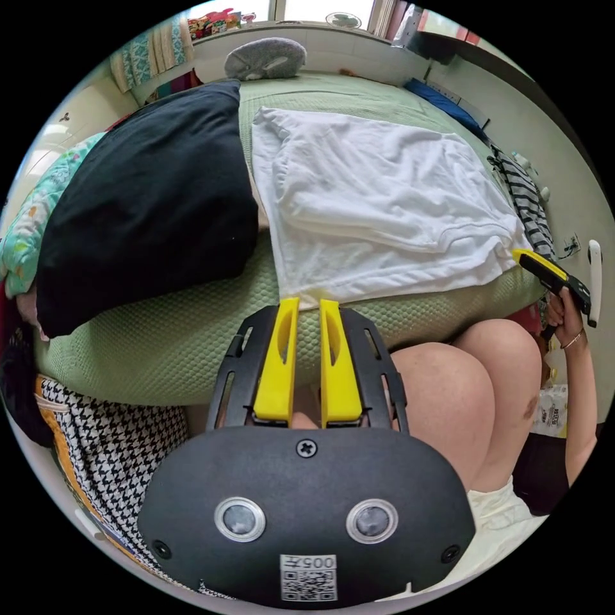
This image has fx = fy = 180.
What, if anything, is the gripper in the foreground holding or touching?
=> Its yellow fingers are open and at the near edge of the white garment, but it doesn't clearly have hold of anything.
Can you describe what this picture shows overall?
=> This is a fisheye view of a bedroom, taken from behind a black gripper with yellow fingers. Clothes are laid out on a bed with a green textured cover, including a black item and a white one. A person with bare knees sits beside the bed, holding another black and yellow tool on the right.
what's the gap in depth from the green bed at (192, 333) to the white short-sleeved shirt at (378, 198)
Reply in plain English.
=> About 3.0 cm further away.
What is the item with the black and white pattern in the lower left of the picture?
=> It looks like a piece of fabric or a bag with a black and white houndstooth pattern and an orange-yellow edge.
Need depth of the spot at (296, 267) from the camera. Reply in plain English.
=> Estimated at 17.1 cm.
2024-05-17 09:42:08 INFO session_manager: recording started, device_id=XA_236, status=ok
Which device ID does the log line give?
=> The device ID in the log line is XA_236.
